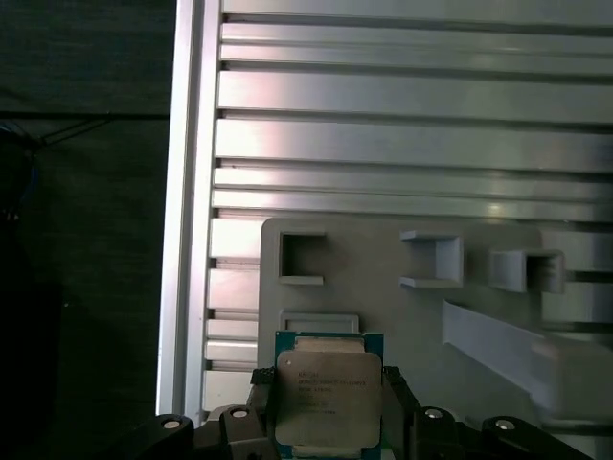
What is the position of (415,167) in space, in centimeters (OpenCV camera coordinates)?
(8.8, -5.3, 30.3)

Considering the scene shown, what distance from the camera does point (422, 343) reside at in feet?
0.951

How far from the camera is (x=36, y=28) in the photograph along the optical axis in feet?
3.930

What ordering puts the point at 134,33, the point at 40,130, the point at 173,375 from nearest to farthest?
the point at 173,375 → the point at 40,130 → the point at 134,33

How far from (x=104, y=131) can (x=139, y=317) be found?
58.2cm

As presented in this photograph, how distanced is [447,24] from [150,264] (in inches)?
41.36

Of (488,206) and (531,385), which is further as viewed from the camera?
(488,206)

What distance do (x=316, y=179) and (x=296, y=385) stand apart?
0.184 metres

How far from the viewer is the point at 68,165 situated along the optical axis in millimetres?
1164

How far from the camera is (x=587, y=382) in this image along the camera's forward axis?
15.1 cm

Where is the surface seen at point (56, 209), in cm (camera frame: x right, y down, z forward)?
(-76.1, -7.5, 115.6)

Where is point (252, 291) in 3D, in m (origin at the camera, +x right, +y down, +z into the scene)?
(-0.041, 0.045, 0.299)

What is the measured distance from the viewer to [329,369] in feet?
0.500

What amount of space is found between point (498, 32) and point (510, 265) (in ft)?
0.630

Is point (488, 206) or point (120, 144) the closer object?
point (488, 206)

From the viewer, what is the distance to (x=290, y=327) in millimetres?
280

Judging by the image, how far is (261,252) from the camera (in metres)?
0.295

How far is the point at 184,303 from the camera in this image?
30.2cm

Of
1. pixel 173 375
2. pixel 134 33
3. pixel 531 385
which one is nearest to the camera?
pixel 531 385

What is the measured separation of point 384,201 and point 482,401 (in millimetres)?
170

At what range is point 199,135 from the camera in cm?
30.4

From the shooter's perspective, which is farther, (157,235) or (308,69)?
(157,235)

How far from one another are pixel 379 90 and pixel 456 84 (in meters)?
0.062
